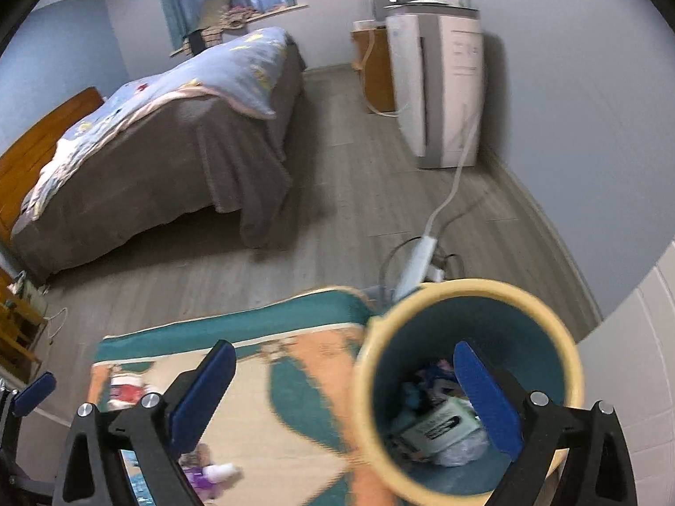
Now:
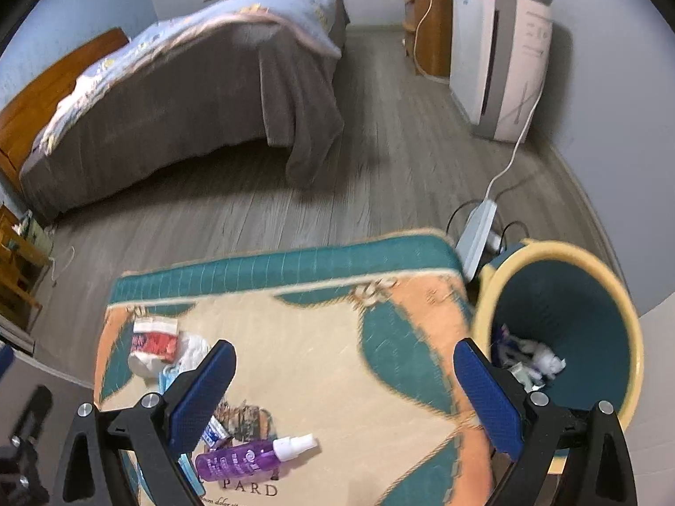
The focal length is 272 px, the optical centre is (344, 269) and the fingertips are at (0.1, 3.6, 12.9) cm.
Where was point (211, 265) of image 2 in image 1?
[165, 329]
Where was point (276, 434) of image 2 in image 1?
[213, 462]
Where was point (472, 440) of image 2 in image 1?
[365, 475]
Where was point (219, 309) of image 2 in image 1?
[170, 366]
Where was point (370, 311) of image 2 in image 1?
[275, 365]
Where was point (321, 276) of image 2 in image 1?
[240, 337]
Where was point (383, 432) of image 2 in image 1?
[287, 464]
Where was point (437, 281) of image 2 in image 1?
[333, 335]
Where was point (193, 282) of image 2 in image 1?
[152, 344]
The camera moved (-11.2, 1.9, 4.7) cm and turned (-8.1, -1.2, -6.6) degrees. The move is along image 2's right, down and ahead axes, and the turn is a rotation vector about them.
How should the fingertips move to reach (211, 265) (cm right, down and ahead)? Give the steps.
In image 1: (165, 329)
Lens distortion: too large to triangulate
Estimated depth ≈ 32.0 cm
Right of the camera ≈ -17.0 cm
Down from the camera ≈ -0.6 cm
From the fingertips = (right, down, depth) - fingertips = (-17.0, -0.6, 32.0) - (0.1, 3.6, 12.9) = (-17.1, -4.2, 19.1) cm
Between the fingers? no
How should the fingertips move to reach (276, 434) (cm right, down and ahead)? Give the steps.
In image 1: (213, 462)
Lens distortion: too large to triangulate
Estimated depth ≈ 22.4 cm
Right of the camera ≈ -6.6 cm
Down from the camera ≈ 16.1 cm
From the fingertips = (right, down, depth) - fingertips = (-6.6, 16.1, 22.4) - (0.1, 3.6, 12.9) = (-6.7, 12.5, 9.5) cm
Between the fingers? no
